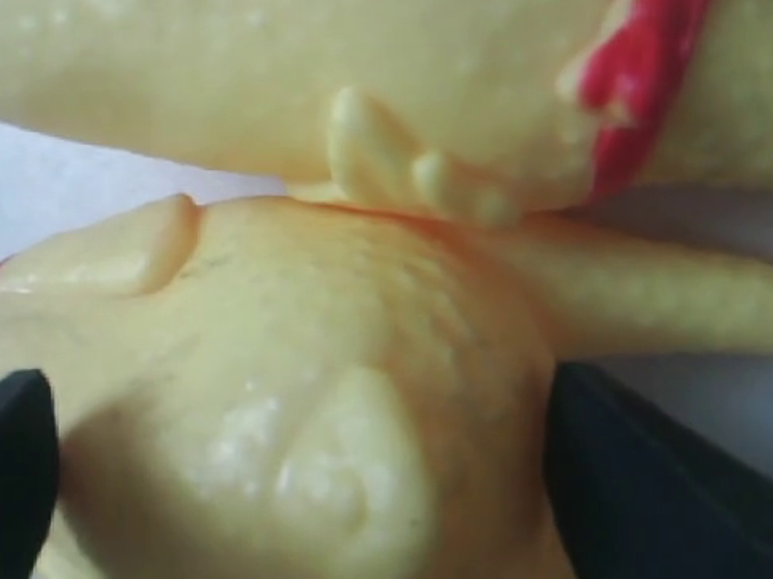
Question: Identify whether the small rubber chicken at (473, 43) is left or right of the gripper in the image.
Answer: Right, no doubt.

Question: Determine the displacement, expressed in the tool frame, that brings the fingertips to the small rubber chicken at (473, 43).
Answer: Go 24 mm to the right, 56 mm up and 8 mm forward.

